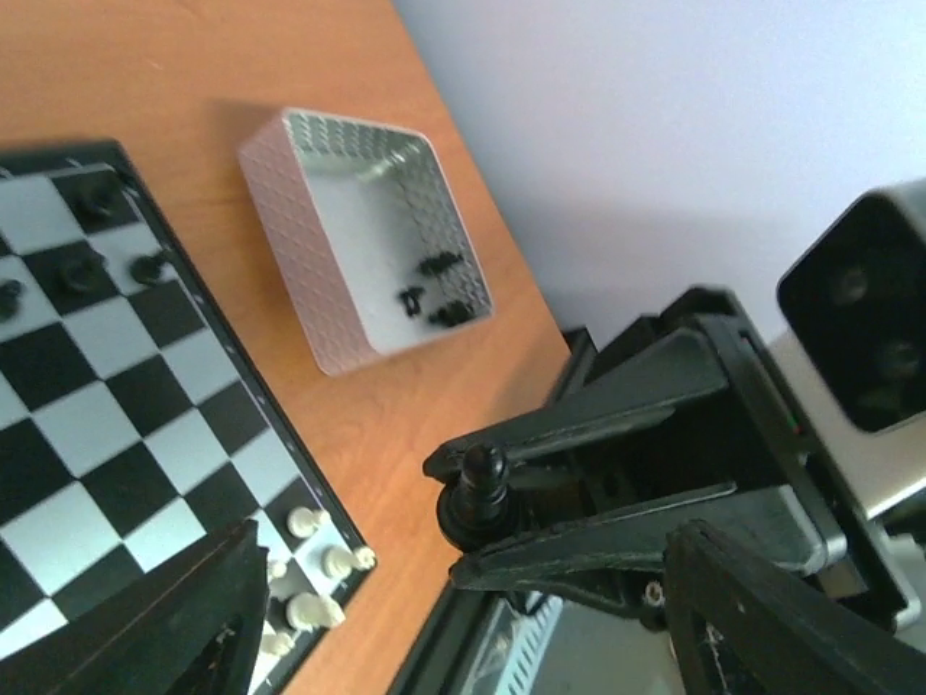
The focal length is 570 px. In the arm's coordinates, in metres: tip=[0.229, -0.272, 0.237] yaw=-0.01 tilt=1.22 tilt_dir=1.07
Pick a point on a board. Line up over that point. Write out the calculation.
Board: pixel (146, 437)
Going straight down, the gripper lands at: (16, 624)
Offset right in the picture ≈ 0.024 m
Offset up in the picture ≈ 0.080 m
Picture right, in the arm's axes = (cos(yaw), sin(yaw)) = (cos(-0.01), sin(-0.01)) = (1.000, -0.010)
Picture up, in the arm's axes = (-sin(yaw), cos(yaw)) = (0.010, 1.000)
Move = offset right × picture right + offset up × picture up = 0.024 × (1.000, -0.010) + 0.080 × (0.010, 1.000) = (0.025, 0.080) m
New position = tip + move = (0.229, -0.272) + (0.025, 0.080) = (0.254, -0.192) m
Distance to move = √(0.025² + 0.080²) = 0.084 m
Already lined up (within 0.02 m)? 0.084 ≥ 0.02, so no
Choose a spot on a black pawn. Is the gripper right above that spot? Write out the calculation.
Black pawn: pixel (146, 268)
Going straight down, the gripper lands at: (16, 624)
Offset right in the picture ≈ -0.003 m
Offset up in the picture ≈ 0.160 m
Picture right, in the arm's axes = (cos(yaw), sin(yaw)) = (cos(-0.01), sin(-0.01)) = (1.000, -0.010)
Picture up, in the arm's axes = (-sin(yaw), cos(yaw)) = (0.010, 1.000)
Move = offset right × picture right + offset up × picture up = -0.003 × (1.000, -0.010) + 0.160 × (0.010, 1.000) = (-0.001, 0.160) m
New position = tip + move = (0.229, -0.272) + (-0.001, 0.160) = (0.228, -0.112) m
Distance to move = √((-0.001)² + 0.160²) = 0.160 m
Lined up (within 0.02 m)? 0.160 ≥ 0.02, so no
